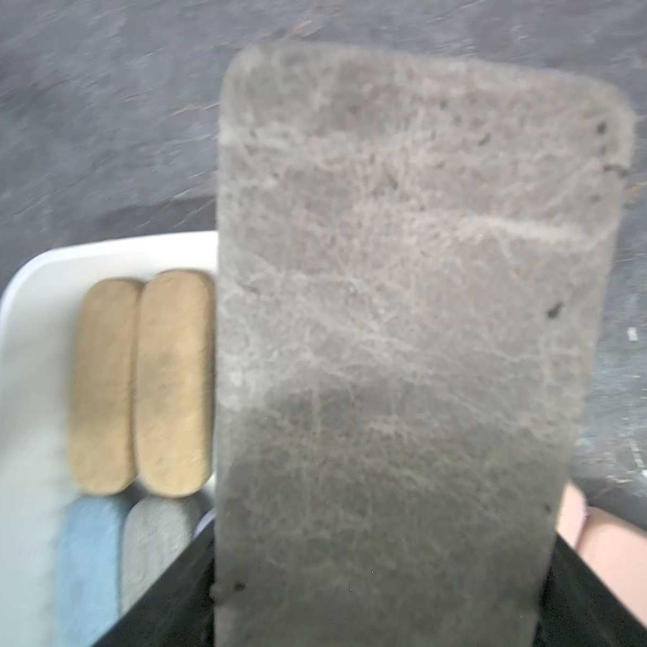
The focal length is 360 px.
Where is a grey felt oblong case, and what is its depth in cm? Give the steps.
Location: (422, 183)
Endpoints: (218, 344), (592, 351)
Span in the image = √((592 - 218)² + (351 - 344)²) = 374 px
Real span ≈ 6.4 cm
Distance from the camera = focal length · real span / span in the image = 360 · 6.4 / 374 = 6.2 cm
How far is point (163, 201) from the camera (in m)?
0.343
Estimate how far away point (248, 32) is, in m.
0.345
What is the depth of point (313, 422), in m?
0.064
